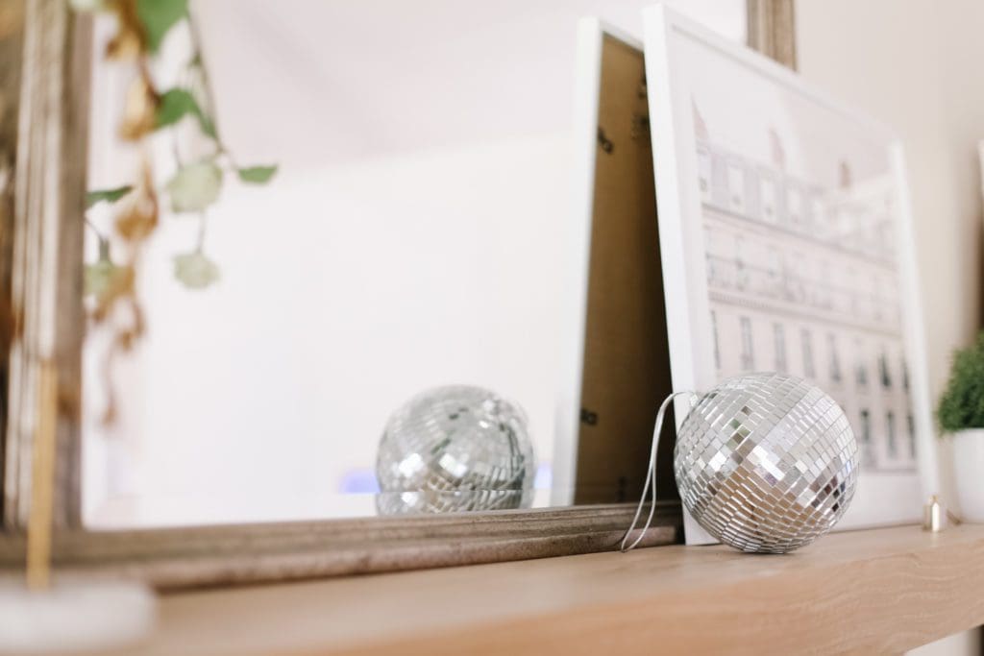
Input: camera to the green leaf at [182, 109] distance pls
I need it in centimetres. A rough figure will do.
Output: 96
